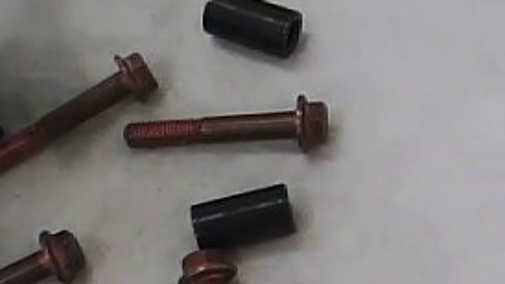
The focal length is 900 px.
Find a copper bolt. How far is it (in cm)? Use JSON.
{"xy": [306, 124], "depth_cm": 31.1}
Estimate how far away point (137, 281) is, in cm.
31.1
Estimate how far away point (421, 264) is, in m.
0.300
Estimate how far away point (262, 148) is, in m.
0.324
